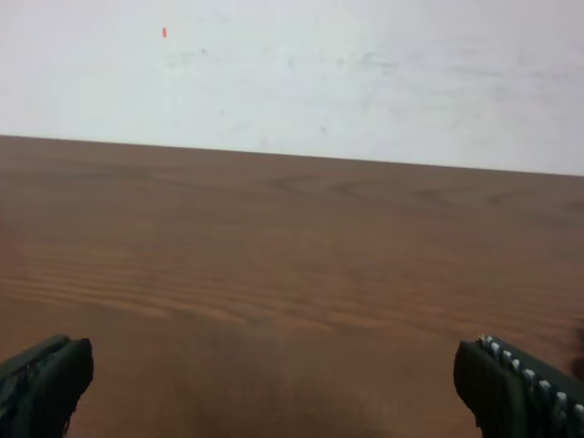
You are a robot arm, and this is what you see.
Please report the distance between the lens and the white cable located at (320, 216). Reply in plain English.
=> I can't find the white cable in this picture.
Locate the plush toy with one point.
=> I'd need a view that shows the plush toy, and this one doesn't.
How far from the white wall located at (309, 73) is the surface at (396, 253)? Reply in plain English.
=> The distance of the surface at (396, 253) from the white wall located at (309, 73) is about 289 millimeters.
